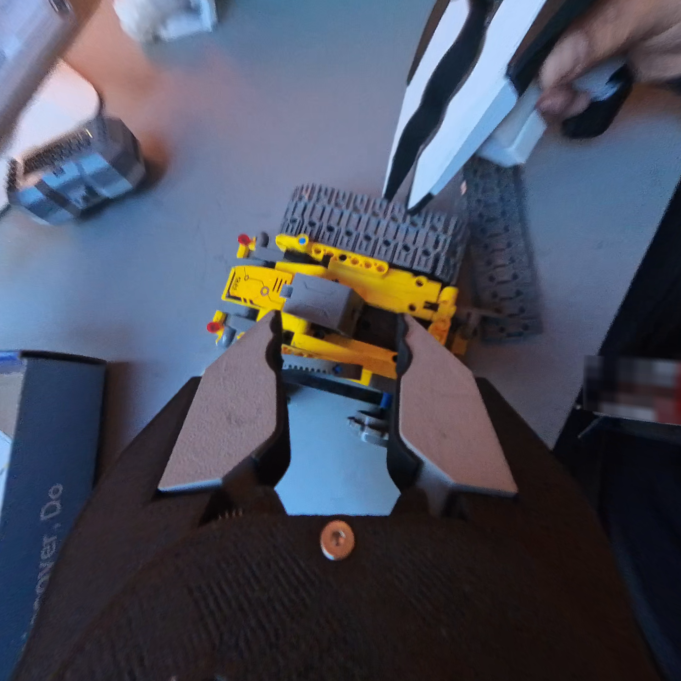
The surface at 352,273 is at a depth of 17.2 centimeters.
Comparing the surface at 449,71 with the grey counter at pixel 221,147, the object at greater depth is the grey counter at pixel 221,147.
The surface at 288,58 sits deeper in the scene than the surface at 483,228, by 5.4 centimeters.
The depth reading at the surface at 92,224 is 25.8 centimeters.
